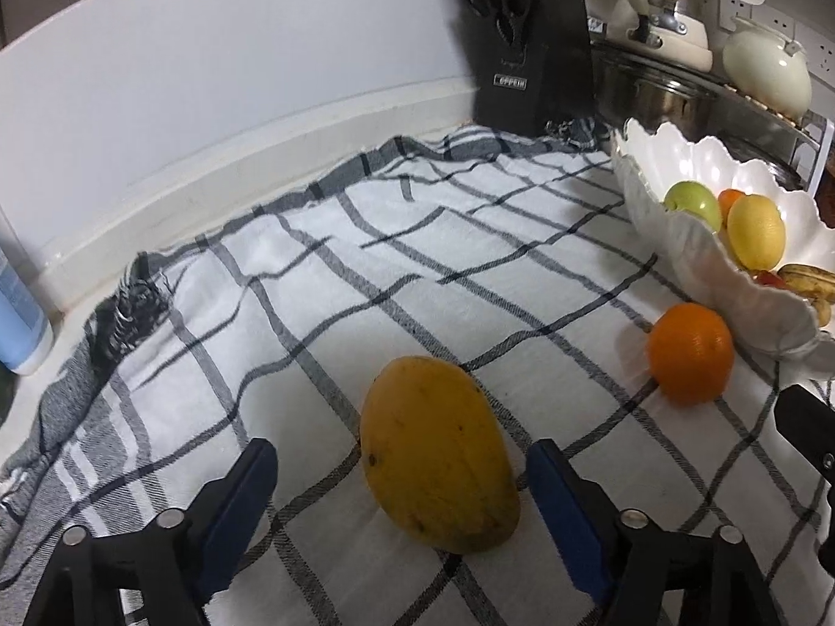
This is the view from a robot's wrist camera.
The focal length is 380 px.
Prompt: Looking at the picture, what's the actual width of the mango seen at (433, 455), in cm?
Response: It's about 4.7 cm across.

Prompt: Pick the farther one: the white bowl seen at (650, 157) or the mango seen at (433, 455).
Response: My answer is the white bowl.

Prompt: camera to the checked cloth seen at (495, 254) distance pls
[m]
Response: Close to 0.224 m.

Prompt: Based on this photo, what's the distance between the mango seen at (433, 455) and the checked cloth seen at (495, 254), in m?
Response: They're about 0.152 m apart.

